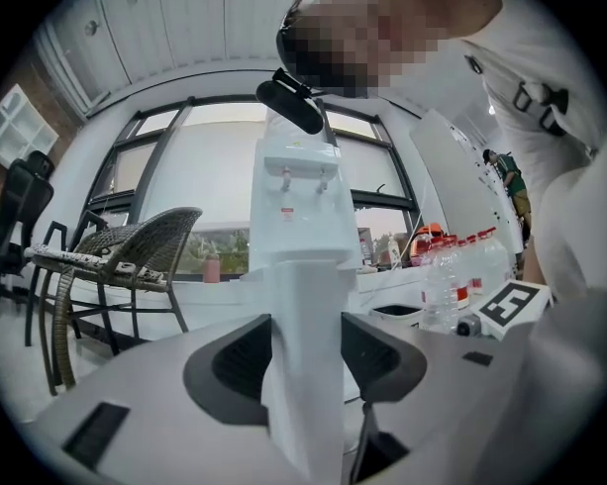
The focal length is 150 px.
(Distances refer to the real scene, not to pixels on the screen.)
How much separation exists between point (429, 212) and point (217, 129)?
2290 mm

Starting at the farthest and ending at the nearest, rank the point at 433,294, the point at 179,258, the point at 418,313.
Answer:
the point at 433,294, the point at 418,313, the point at 179,258

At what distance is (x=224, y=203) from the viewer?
1043mm

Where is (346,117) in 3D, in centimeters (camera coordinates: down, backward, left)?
(-178.8, -171.3, -60.4)

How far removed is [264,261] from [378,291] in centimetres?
67.0

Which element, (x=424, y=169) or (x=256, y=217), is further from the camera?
(x=424, y=169)

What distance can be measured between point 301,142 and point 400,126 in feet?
6.219

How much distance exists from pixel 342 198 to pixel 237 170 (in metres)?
1.070

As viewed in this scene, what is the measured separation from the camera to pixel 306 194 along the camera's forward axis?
446 mm

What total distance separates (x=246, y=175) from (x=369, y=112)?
2.089m

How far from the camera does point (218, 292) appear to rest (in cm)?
58.9

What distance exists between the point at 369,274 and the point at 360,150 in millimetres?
1426

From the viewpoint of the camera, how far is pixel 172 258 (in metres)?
0.405

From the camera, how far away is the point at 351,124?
1683 mm

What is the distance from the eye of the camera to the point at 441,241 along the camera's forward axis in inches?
24.66

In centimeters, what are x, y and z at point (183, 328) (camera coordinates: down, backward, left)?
(28.3, -37.2, 39.5)

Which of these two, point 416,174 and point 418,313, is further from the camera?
point 416,174

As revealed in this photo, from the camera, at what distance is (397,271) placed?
0.781 meters

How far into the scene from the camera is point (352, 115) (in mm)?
1694

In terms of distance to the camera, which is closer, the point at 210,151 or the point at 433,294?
the point at 433,294

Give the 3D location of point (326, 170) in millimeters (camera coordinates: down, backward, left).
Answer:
(-242, -470, -76)

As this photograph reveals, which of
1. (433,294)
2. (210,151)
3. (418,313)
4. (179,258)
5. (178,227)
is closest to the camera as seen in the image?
(178,227)

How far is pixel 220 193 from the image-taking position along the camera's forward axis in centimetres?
105.2
